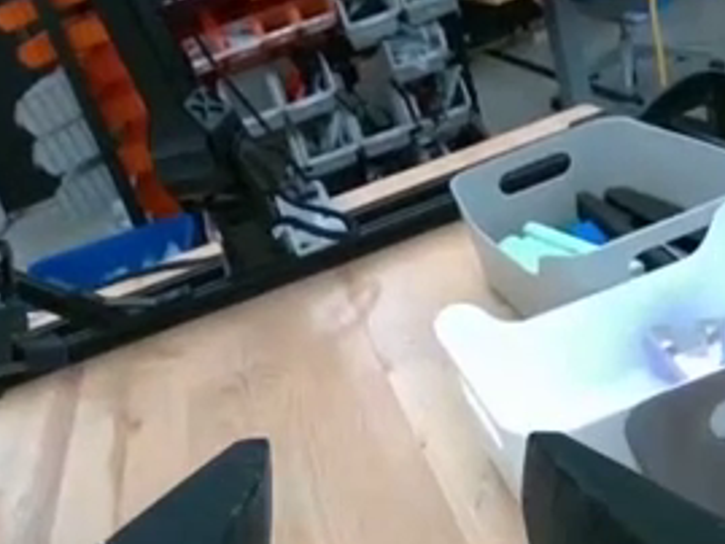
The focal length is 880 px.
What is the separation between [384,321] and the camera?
65.3cm

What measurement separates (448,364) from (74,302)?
35.1 centimetres

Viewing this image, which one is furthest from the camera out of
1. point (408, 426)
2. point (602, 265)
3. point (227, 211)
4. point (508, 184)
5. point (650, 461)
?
point (227, 211)

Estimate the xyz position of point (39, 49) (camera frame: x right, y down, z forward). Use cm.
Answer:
(-98.5, -67.3, 261.2)

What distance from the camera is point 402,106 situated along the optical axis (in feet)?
7.955

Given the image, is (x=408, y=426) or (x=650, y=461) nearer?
(x=650, y=461)

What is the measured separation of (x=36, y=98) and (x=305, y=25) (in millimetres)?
950

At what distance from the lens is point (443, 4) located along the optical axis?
7.525ft

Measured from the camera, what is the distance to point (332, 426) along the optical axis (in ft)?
1.781

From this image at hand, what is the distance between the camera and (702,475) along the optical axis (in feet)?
1.165

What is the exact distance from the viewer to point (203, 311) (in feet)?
2.506

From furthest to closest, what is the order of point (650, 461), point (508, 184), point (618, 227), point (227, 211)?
point (227, 211) → point (508, 184) → point (618, 227) → point (650, 461)

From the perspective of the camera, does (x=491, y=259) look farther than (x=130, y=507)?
Yes

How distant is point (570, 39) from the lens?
2.853 meters

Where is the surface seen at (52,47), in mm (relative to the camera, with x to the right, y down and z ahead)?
(-935, -674, 2590)

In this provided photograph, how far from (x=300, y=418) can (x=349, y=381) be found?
0.046 metres

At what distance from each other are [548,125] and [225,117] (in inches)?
14.75

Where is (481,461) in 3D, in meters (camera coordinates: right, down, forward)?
(0.063, 0.103, 0.469)

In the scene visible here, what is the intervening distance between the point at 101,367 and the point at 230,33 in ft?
5.788

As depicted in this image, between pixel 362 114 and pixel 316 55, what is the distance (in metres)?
0.209

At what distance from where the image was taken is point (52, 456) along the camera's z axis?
2.021 ft

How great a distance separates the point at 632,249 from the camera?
1.555 ft

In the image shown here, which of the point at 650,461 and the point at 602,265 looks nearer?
the point at 650,461
